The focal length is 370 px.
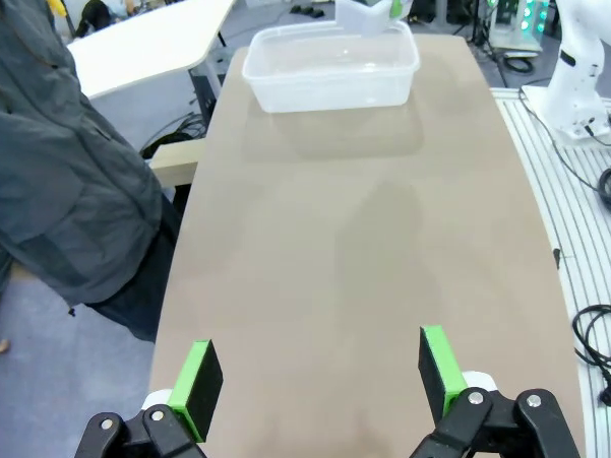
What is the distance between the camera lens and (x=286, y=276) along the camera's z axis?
1.728 ft

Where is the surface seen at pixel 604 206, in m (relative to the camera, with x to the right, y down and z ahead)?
(0.678, -0.057, 0.643)

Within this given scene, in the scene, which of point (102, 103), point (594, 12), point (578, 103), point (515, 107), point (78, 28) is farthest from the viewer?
point (78, 28)

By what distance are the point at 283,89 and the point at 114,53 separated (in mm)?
867

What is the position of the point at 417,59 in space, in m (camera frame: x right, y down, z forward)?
(0.199, -0.307, 0.596)

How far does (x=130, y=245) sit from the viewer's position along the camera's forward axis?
643 millimetres

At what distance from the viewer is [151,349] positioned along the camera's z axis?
1.50 m

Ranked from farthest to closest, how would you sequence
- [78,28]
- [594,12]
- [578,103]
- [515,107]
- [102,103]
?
[78,28] → [102,103] → [515,107] → [578,103] → [594,12]

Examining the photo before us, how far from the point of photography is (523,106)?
2.736ft

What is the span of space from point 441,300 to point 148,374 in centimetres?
141.8

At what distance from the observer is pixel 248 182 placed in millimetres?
635

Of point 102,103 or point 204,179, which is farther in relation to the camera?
point 102,103

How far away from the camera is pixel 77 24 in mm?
3248

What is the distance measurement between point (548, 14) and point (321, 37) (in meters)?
2.90

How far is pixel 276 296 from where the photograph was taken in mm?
512

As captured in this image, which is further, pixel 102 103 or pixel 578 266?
pixel 102 103

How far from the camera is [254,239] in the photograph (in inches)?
22.42

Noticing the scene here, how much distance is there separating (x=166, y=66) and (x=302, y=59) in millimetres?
424

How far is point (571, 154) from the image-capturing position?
28.54 inches

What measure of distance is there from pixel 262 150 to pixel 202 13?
32.30 inches

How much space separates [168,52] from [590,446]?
140.5 centimetres

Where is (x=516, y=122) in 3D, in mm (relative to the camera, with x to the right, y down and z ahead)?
(533, -275, 804)

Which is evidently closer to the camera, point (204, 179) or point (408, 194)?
point (408, 194)
